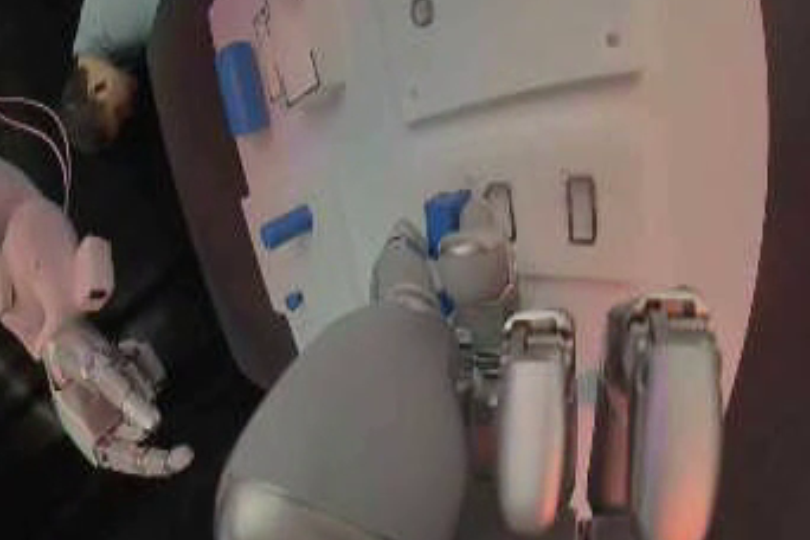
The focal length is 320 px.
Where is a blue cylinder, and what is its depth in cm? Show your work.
Location: (238, 76)
Endpoints: (230, 43), (252, 130)
Size in pixels = √((252 − 230)² + (130 − 43)²) = 90 px
Real size ≈ 5.8 cm
Depth = focal length × real size ÷ size in pixels = 320 × 5.8 ÷ 90 = 20.6 cm
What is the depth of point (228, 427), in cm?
90.3
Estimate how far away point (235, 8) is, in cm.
20.3
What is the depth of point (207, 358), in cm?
88.9
